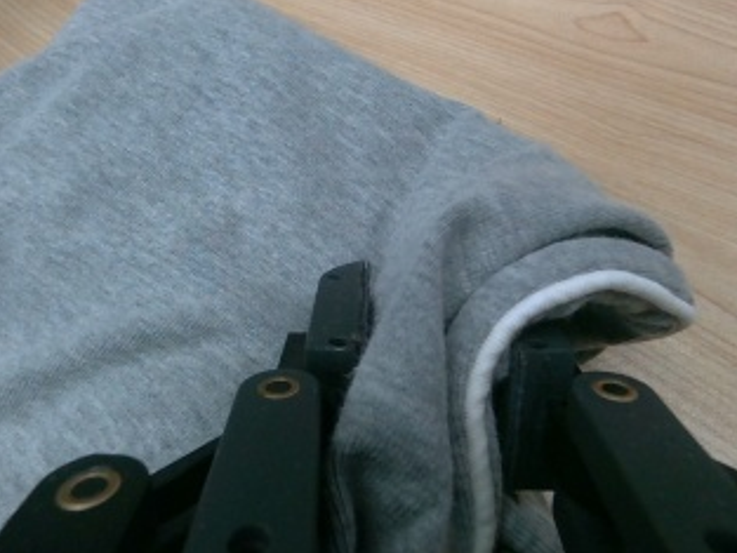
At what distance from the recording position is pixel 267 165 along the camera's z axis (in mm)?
124

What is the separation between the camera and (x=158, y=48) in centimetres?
14.8

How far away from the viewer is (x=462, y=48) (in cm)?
16.1

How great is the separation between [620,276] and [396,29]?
0.127 m

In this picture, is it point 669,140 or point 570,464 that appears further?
point 669,140

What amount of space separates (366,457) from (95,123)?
0.123 metres

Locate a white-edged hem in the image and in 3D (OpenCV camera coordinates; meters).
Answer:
[580, 292], at (0.031, 0.002, 0.074)

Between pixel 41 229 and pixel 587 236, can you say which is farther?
pixel 41 229

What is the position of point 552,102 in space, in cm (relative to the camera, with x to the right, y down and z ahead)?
(5.3, -5.1, 14.7)

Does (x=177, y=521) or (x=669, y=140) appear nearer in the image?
(x=177, y=521)

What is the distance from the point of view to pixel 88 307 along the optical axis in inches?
4.35

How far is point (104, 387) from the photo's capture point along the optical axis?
0.324 feet

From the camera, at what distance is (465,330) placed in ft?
0.249

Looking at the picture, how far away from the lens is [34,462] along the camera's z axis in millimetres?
94

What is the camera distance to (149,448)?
9.2cm

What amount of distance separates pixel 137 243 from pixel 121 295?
15mm

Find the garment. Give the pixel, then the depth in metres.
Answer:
(109,264), 0.117 metres

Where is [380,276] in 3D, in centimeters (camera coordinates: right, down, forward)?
(0.2, 0.0, 9.5)

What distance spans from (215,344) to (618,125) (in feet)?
0.396
